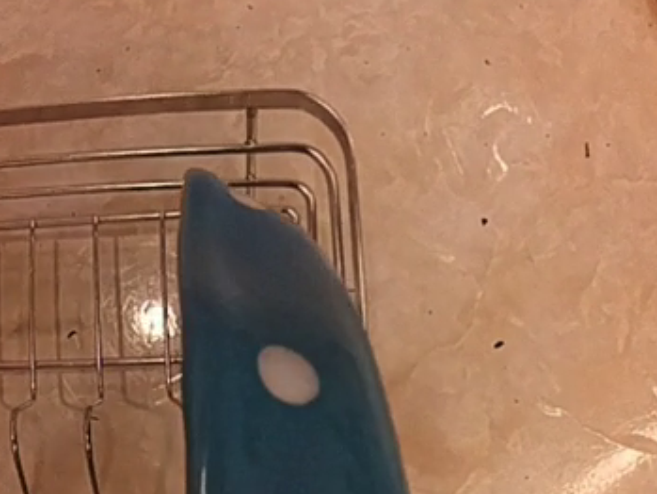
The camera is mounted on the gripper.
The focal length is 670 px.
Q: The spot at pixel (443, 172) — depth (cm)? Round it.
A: 33cm, roughly.
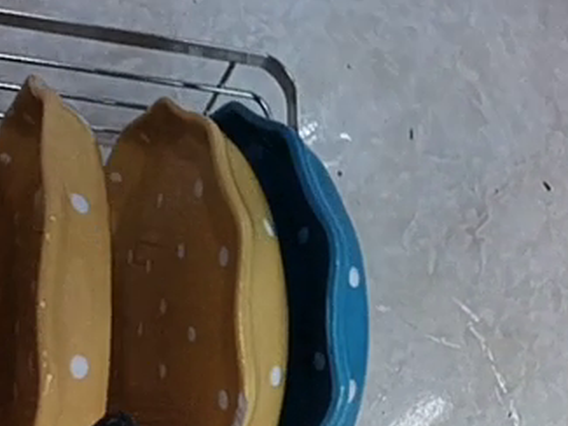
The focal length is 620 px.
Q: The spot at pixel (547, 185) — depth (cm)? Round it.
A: 51cm, roughly.
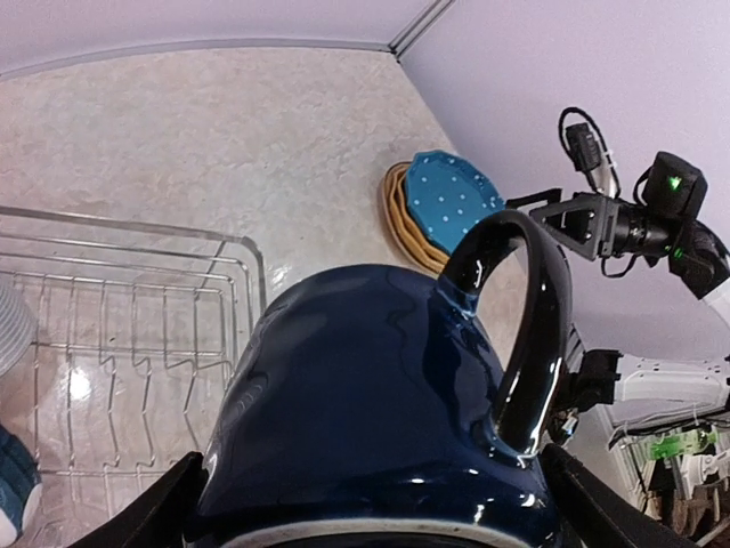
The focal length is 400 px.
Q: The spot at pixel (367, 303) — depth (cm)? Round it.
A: 10cm, roughly.
